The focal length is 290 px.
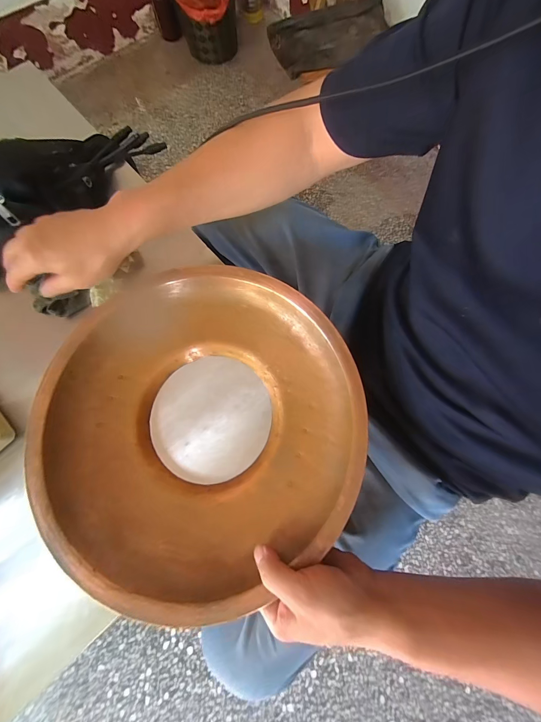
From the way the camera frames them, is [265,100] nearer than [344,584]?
No

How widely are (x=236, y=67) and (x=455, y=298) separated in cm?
134.8

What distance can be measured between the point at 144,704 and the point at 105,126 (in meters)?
1.648

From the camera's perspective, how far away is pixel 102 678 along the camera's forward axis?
73.1cm

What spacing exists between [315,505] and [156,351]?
0.829ft

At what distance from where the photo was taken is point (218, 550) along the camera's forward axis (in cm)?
31.8

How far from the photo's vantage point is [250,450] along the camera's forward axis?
0.363 m

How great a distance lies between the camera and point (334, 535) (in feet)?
0.962

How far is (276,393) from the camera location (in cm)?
35.6

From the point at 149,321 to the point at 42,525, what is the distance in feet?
0.731

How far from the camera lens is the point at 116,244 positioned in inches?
11.44

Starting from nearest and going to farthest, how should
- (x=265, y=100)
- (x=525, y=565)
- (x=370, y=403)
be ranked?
(x=370, y=403) < (x=525, y=565) < (x=265, y=100)

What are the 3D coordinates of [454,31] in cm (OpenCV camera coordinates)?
(12.4, -22.2, 16.2)

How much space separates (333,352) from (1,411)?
0.406 m

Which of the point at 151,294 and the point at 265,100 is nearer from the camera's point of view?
the point at 151,294

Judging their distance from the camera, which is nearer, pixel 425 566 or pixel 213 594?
pixel 213 594

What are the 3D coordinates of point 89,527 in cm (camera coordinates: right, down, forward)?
(-18.0, 16.2, 31.9)

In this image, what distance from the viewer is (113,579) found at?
0.302 m

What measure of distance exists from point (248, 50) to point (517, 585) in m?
1.624

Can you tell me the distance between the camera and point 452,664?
25.1cm

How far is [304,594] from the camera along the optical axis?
0.265 m

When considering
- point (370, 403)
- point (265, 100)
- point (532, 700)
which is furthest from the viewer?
point (265, 100)

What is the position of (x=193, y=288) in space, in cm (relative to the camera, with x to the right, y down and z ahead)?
(-9.3, -9.3, 34.9)
